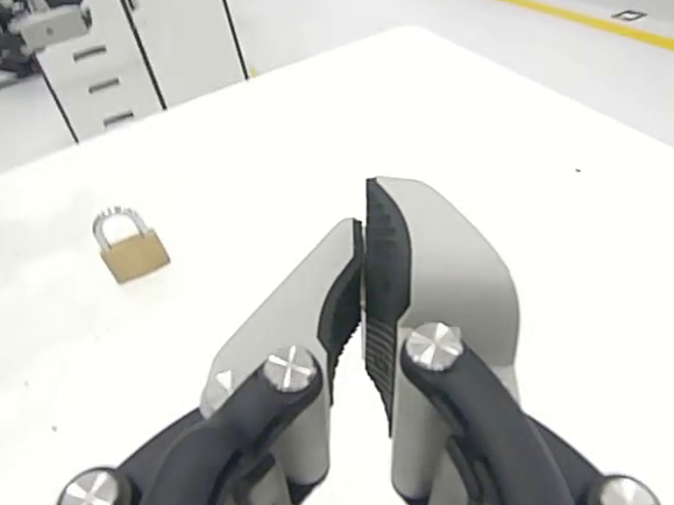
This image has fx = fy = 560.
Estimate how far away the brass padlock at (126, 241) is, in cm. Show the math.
True span ≈ 4.5 cm
Edge pixels: (102, 254), (152, 229)
Span in pixels = √((152 − 102)² + (254 − 229)²) = 56 px
Depth = focal length × true span ÷ span in pixels = 560 × 4.5 ÷ 56 = 45.0 cm
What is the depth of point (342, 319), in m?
0.11
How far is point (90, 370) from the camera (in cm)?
38.0
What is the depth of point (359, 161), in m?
0.51
